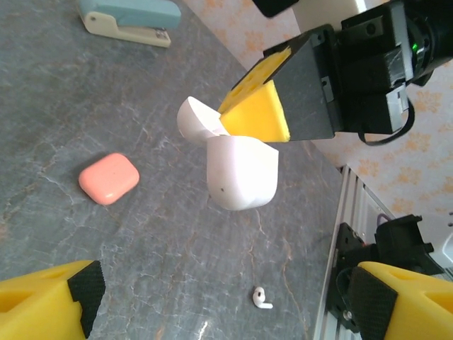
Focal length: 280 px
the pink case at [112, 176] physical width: 5.6 centimetres.
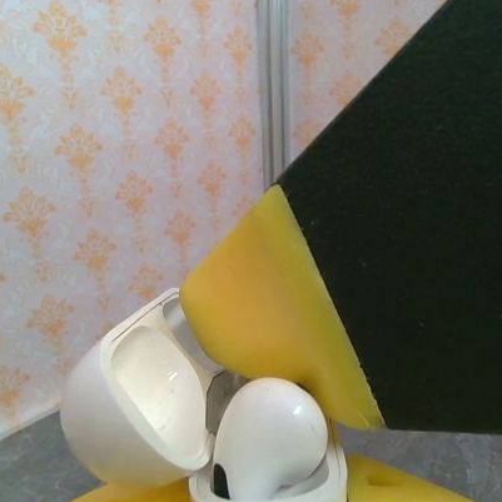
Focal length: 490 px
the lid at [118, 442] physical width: 2.0 centimetres.
